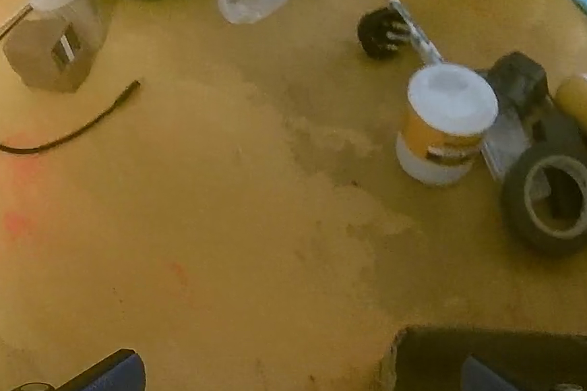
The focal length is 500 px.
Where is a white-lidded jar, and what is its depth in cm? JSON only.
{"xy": [451, 112], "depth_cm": 26.9}
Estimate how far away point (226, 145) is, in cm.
33.0
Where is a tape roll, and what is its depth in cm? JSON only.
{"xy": [523, 183], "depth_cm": 28.3}
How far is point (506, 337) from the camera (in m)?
0.20
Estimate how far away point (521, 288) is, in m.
0.29
